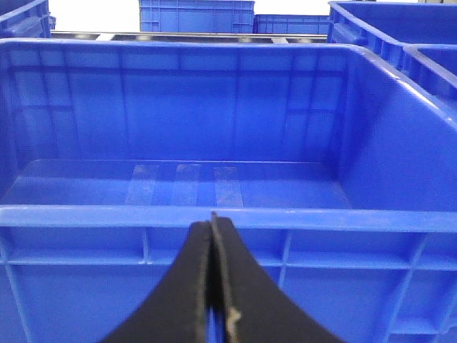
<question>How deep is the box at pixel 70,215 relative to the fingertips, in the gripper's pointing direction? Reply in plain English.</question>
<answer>0.055 m more.</answer>
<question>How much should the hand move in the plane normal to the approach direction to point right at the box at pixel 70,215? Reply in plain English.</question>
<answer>It's 0.062 m left and 0.021 m down.</answer>
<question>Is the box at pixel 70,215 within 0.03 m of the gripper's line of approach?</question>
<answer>No</answer>
